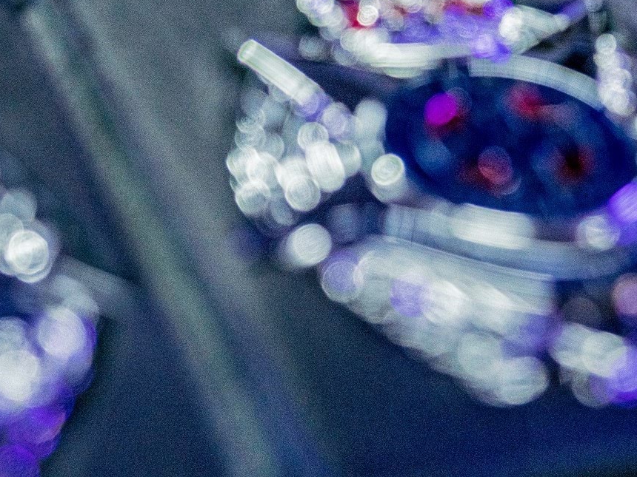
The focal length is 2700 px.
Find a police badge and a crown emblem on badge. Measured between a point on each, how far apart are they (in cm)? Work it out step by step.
Police badge: at (512, 191), depth: about 25.7 cm
Crown emblem on badge: at (417, 13), depth: about 27.3 cm
Offset across the image: about 1.8 cm
Depth offset = 27.3 - 25.7 = 1.6 cm
Straight-line distance = sqrt(offset across the image^2 + depth offset^2) = sqrt(1.8^2 + 1.6^2) = 2.4 cm
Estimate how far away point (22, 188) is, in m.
0.256
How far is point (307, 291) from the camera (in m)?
0.249
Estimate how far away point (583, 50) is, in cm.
27.2
